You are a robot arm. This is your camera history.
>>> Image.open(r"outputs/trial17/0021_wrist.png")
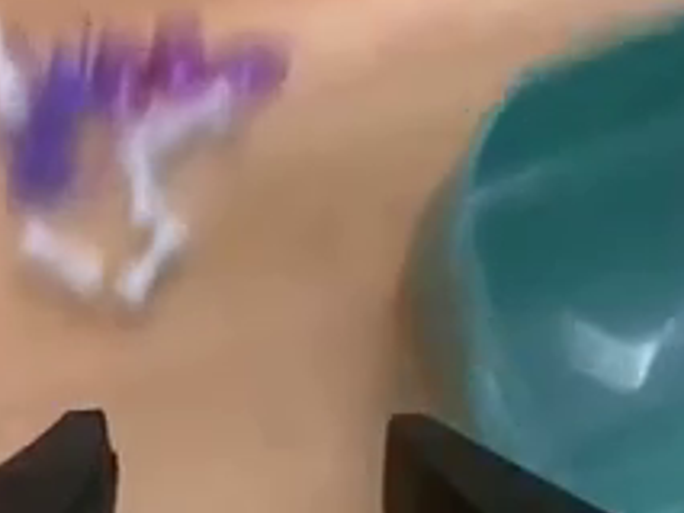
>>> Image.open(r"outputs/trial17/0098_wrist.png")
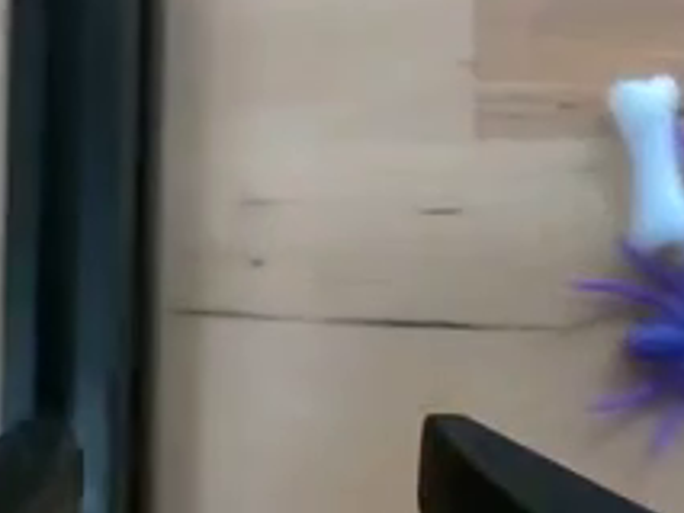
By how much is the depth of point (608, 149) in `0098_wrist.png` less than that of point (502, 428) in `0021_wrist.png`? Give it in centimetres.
11.6
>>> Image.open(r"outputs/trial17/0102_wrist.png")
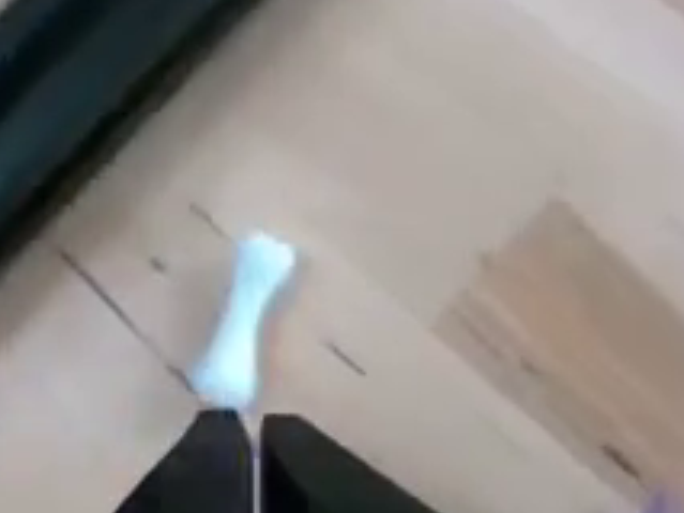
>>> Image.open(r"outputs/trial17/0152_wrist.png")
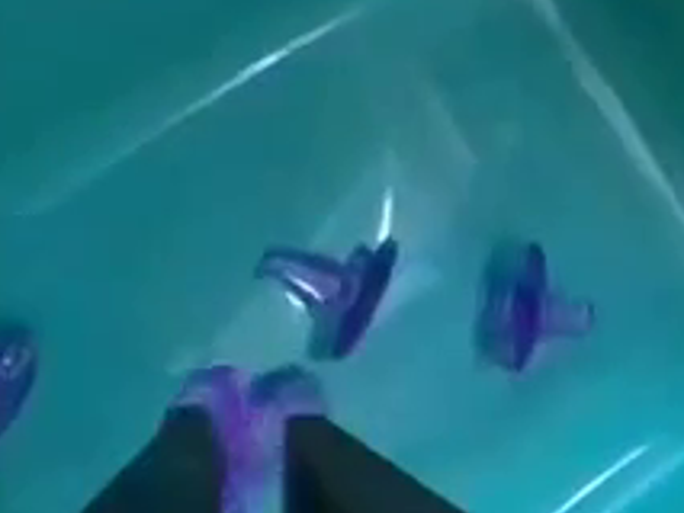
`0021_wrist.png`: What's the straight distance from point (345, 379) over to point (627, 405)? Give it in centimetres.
7.8
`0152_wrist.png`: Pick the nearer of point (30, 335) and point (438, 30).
point (30, 335)
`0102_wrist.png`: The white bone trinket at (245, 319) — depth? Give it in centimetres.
14.2
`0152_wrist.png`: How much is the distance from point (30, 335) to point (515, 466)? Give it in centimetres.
9.3
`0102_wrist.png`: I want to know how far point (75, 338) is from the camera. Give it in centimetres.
14.2
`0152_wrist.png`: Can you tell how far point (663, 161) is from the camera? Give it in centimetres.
21.4
